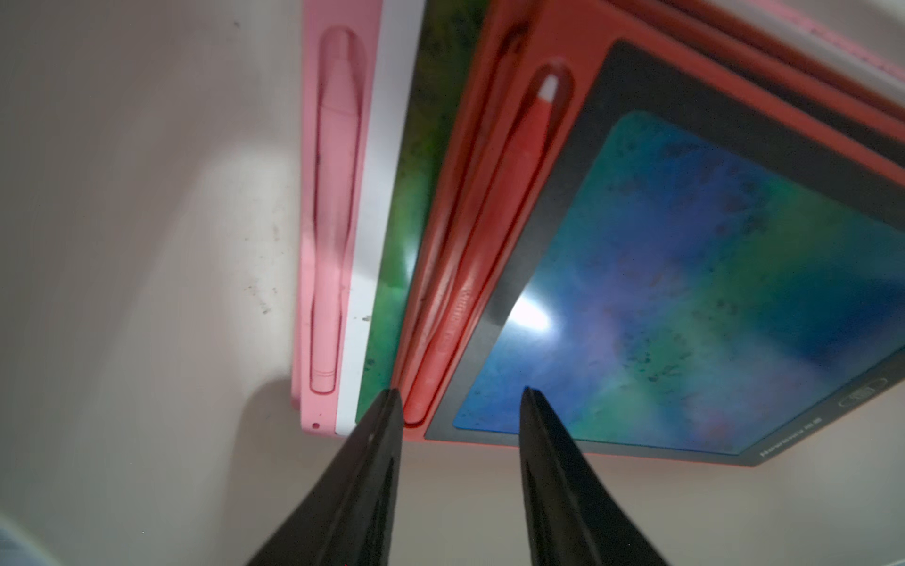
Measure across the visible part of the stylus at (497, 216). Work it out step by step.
Actual span ≈ 13.1 cm
Opposite edges: (414, 423), (554, 75)
Span in pixels = √((554 - 414)² + (423 - 75)²) = 375 px
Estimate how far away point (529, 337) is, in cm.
12.1
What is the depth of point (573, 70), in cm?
7.1
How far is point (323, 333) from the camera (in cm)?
11.5
